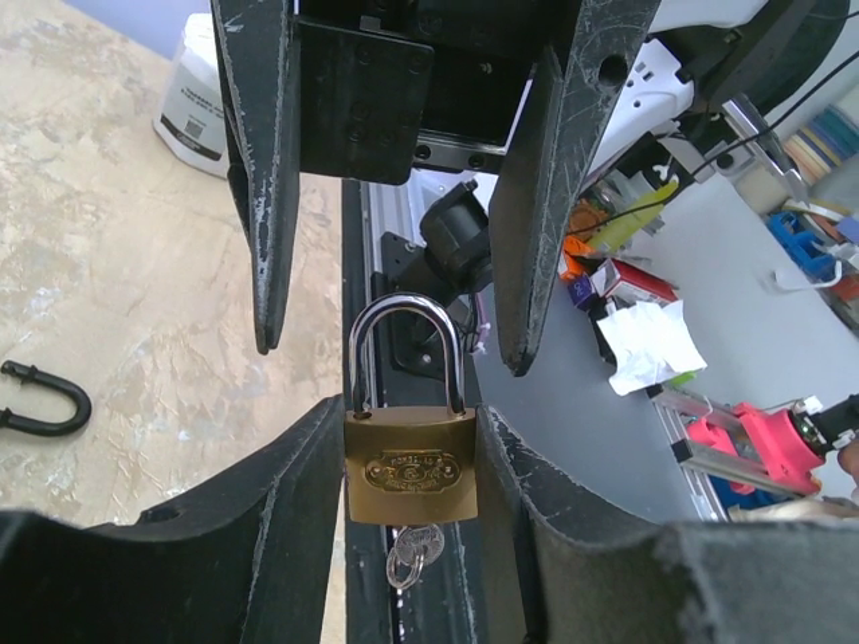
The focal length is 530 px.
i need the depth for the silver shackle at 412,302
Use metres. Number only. 0.146
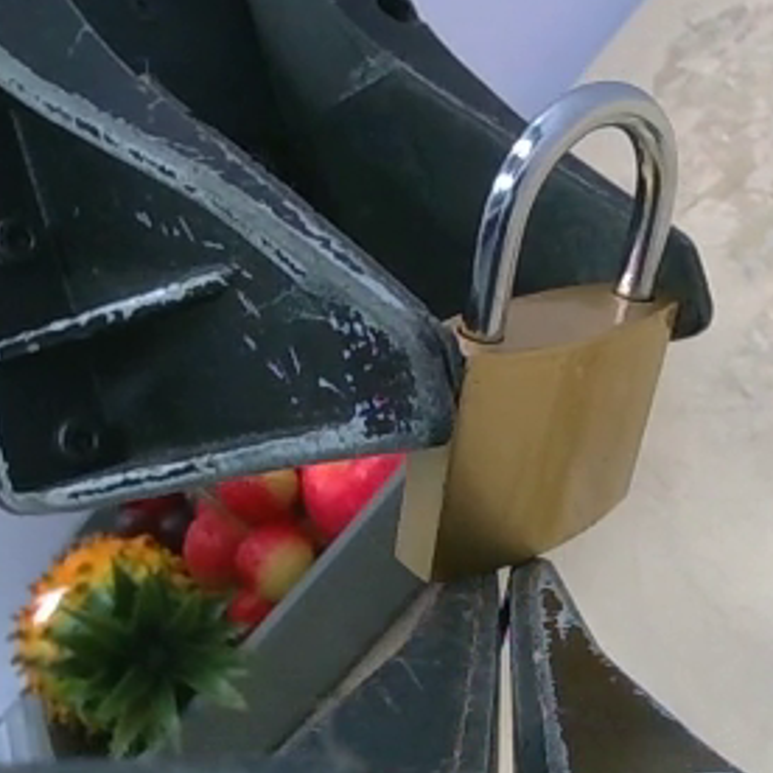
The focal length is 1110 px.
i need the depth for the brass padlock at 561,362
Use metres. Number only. 0.121
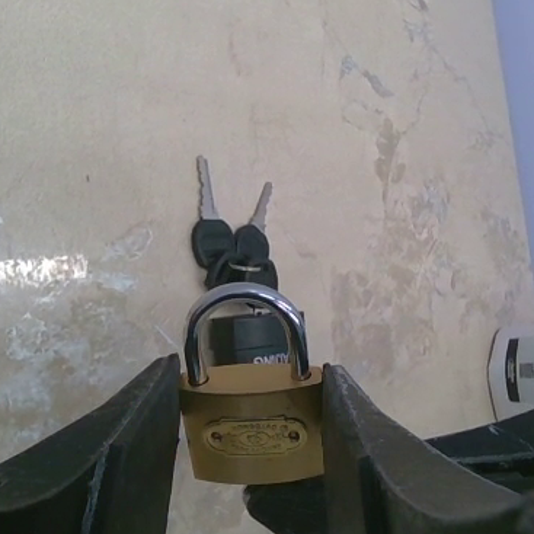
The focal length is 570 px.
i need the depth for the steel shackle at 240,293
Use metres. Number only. 0.135
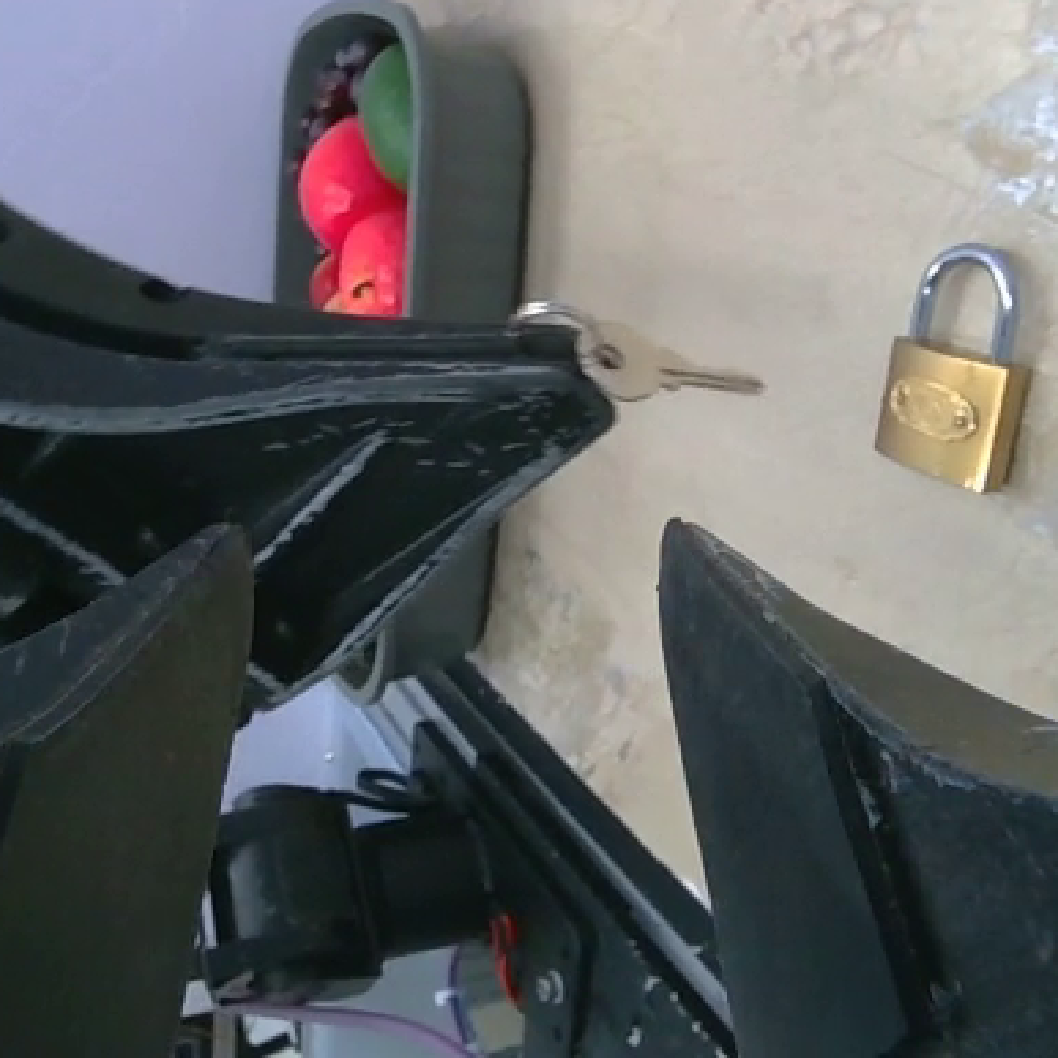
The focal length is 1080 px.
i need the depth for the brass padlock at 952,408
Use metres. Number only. 0.260
